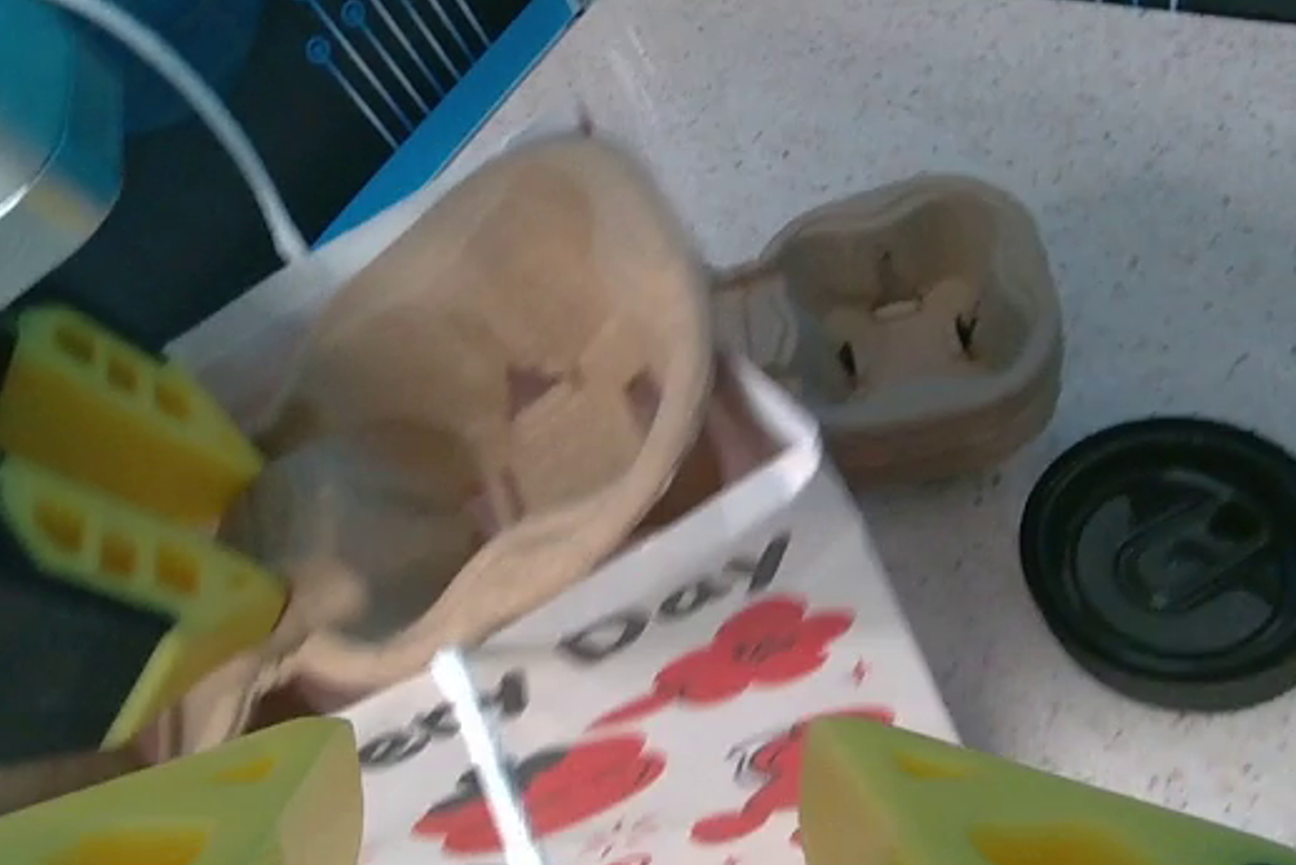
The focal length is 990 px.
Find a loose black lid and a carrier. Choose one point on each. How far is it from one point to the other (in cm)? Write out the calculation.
Loose black lid: pixel (1189, 560), depth: about 31.6 cm
Carrier: pixel (490, 367), depth: about 22.8 cm
Offset in the image plane: about 22.8 cm
Depth offset = 31.6 - 22.8 = 8.8 cm
Straight-line distance = sqrt(offset in the image plane^2 + depth offset^2) = sqrt(22.8^2 + 8.8^2) = 24.4 cm
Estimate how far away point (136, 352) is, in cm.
20.4
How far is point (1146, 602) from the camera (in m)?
0.32
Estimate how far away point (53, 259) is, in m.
0.12
